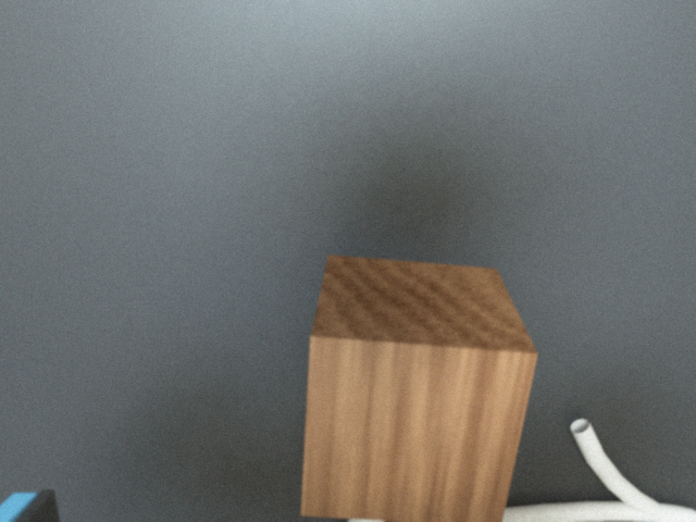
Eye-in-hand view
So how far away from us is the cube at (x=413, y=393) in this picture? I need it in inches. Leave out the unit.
4.7

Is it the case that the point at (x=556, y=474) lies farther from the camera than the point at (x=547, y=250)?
yes

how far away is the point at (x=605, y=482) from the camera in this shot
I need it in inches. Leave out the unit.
6.8

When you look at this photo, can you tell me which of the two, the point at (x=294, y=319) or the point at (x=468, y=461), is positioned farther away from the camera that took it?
point at (x=294, y=319)

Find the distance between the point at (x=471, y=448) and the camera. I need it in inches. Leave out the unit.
4.9

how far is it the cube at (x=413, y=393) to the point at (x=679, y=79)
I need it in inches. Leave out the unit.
3.8

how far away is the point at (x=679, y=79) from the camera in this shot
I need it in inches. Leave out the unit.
5.4

